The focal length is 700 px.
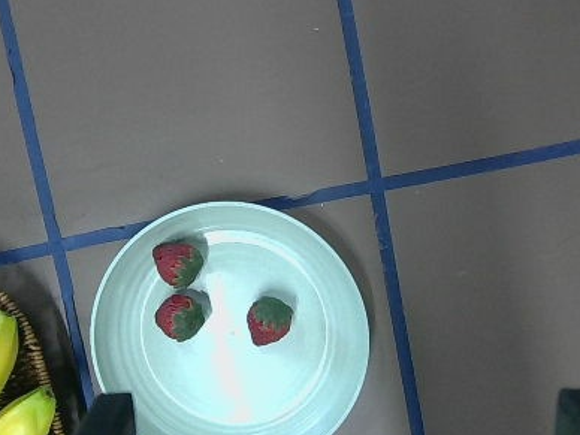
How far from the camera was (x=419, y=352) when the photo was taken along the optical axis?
508mm

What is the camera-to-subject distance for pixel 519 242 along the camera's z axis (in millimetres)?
496

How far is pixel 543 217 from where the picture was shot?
0.49 meters

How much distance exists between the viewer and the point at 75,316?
522 mm

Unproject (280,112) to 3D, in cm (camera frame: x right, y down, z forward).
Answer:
(-0.7, -7.4, 50.0)

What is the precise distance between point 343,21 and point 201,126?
0.12 m

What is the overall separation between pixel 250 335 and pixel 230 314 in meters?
0.02

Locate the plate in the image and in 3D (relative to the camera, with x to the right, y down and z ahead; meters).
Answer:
[298, 411], at (0.006, 0.142, 0.507)

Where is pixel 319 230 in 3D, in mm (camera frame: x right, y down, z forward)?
(21, 10, 505)

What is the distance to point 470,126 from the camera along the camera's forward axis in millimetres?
491

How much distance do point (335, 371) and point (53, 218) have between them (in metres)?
0.23

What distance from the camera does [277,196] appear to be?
0.51 meters

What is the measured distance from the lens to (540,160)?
49.0 centimetres

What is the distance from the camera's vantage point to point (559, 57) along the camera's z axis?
48.3 centimetres

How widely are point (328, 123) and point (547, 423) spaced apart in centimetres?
27.1
